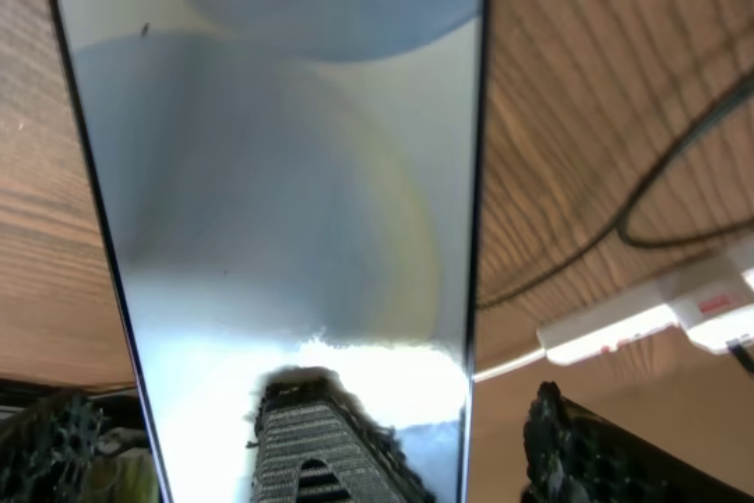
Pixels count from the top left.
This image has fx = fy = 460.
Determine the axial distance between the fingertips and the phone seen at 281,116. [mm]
10 mm
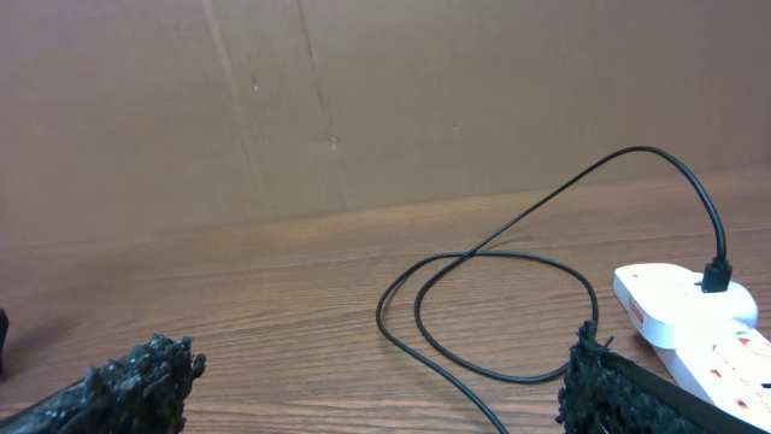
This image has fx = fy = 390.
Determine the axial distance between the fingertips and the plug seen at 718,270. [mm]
155 mm
